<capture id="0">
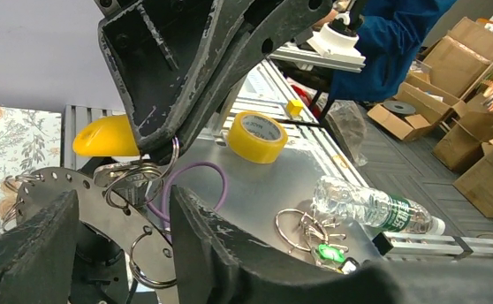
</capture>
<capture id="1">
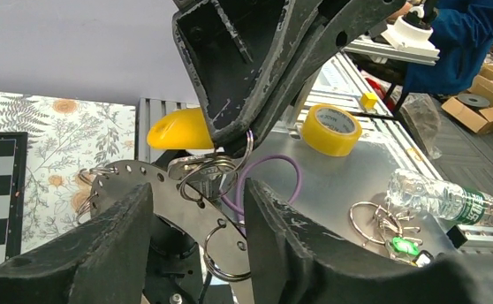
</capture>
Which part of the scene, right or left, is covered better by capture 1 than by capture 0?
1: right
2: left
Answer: 2
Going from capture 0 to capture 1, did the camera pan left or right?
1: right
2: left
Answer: 2
